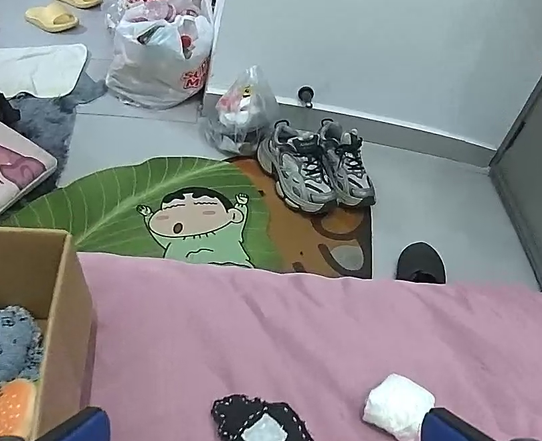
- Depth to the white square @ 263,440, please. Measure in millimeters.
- 292 mm
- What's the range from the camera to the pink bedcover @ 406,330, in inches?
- 15.5 in
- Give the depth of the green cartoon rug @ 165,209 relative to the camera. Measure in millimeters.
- 1057 mm
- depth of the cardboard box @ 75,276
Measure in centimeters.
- 28.0 cm
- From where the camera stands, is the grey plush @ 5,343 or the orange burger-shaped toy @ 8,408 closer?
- The orange burger-shaped toy
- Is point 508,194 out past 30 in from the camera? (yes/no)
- Yes
